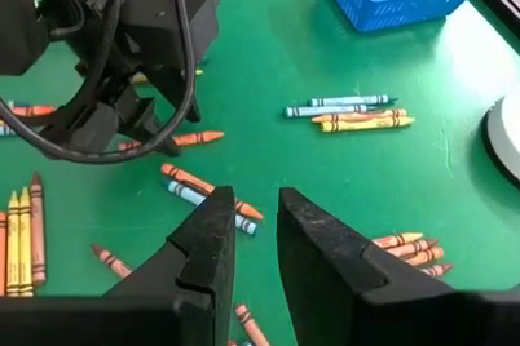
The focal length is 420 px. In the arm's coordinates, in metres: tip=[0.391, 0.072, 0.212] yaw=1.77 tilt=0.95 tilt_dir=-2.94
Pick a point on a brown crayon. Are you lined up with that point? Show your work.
Brown crayon: at (242, 311)
Where the gripper would land, going straight down: (234, 340)
Offset right in the image ≈ 0.006 m
Offset up in the image ≈ 0.017 m
Image right, in the arm's axes = (cos(yaw), sin(yaw)) = (cos(1.77), sin(1.77)) = (-0.198, 0.980)
Image up, in the arm's axes = (-sin(yaw), cos(yaw)) = (-0.980, -0.198)
Move = offset right × image right + offset up × image up = 0.006 × (-0.198, 0.980) + 0.017 × (-0.980, -0.198) = (-0.018, 0.003) m
New position = tip + move = (0.391, 0.072) + (-0.018, 0.003) = (0.373, 0.075) m
Distance to move = √((-0.018)² + 0.003²) = 0.018 m
Lined up (within 0.02 m)? 0.018 < 0.02, so yes
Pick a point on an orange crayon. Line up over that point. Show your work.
Orange crayon: at (172, 172)
Where the gripper would land, going straight down: (234, 340)
Offset right in the image ≈ -0.051 m
Offset up in the image ≈ 0.127 m
Image right, in the arm's axes = (cos(yaw), sin(yaw)) = (cos(1.77), sin(1.77)) = (-0.198, 0.980)
Image up, in the arm's axes = (-sin(yaw), cos(yaw)) = (-0.980, -0.198)
Move = offset right × image right + offset up × image up = -0.051 × (-0.198, 0.980) + 0.127 × (-0.980, -0.198) = (-0.114, -0.075) m
New position = tip + move = (0.391, 0.072) + (-0.114, -0.075) = (0.277, -0.003) m
Distance to move = √((-0.114)² + (-0.075)²) = 0.136 m
Lined up before moving (within 0.02 m)? 0.136 ≥ 0.02, so no
